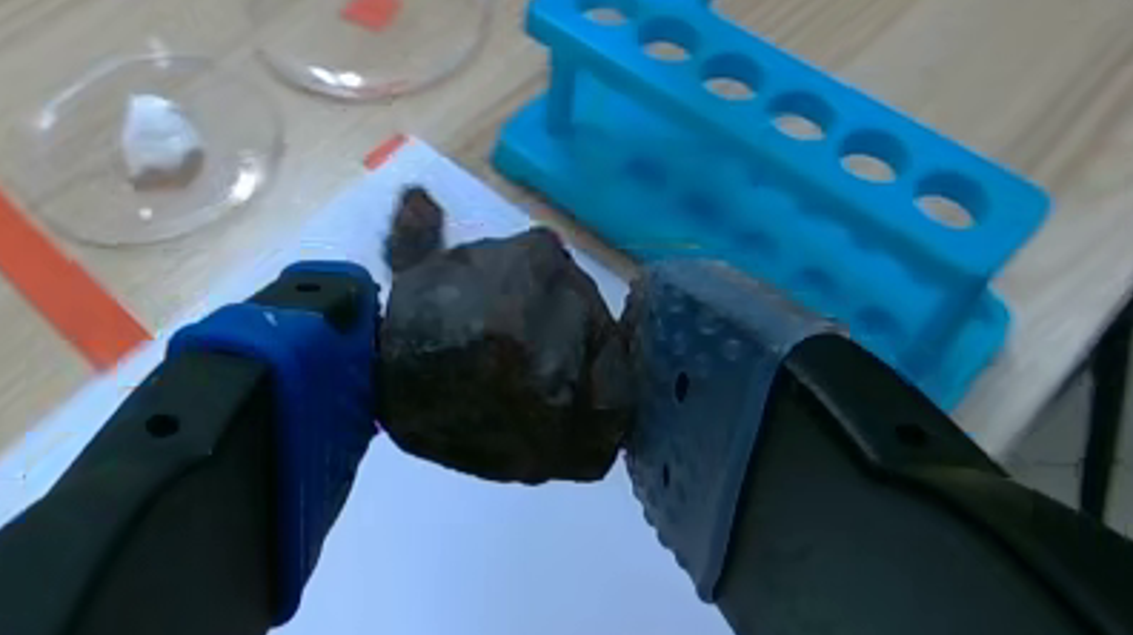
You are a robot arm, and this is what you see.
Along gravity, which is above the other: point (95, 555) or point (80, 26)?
point (95, 555)
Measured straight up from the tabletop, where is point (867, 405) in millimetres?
202
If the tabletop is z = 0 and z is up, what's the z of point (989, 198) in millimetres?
73
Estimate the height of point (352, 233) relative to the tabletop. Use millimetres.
0
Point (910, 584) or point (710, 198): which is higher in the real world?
point (910, 584)
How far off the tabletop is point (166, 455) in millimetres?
207
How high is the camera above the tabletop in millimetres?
292
